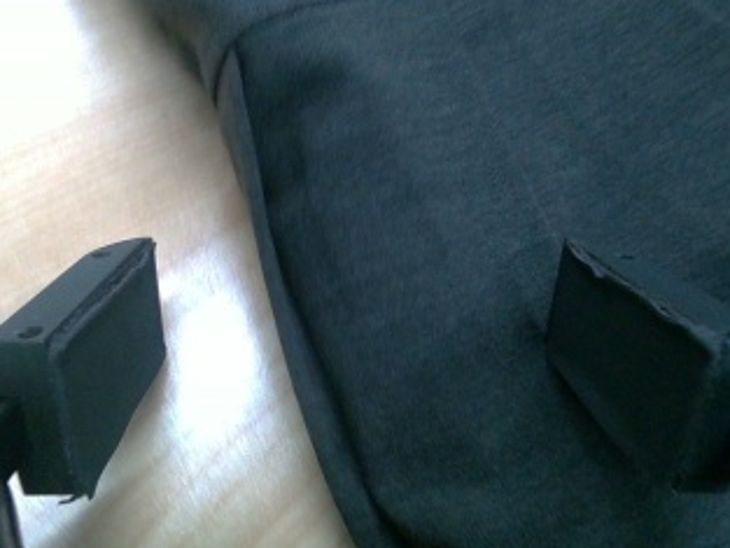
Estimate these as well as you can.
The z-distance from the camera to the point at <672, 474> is 7 cm.
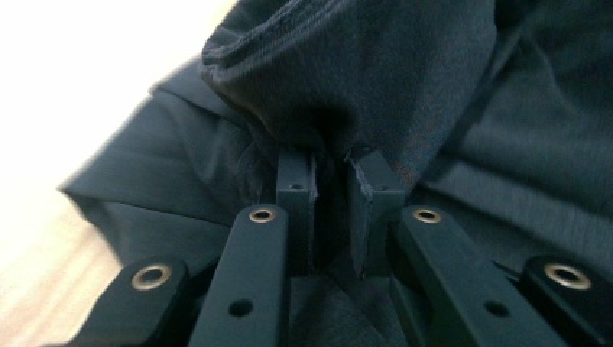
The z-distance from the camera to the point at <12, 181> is 17 cm.
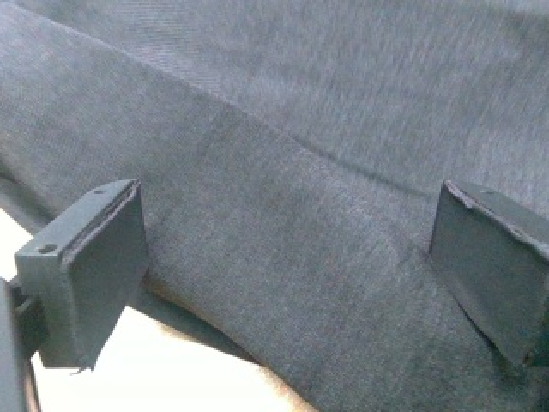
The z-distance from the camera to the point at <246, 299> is 11 cm.
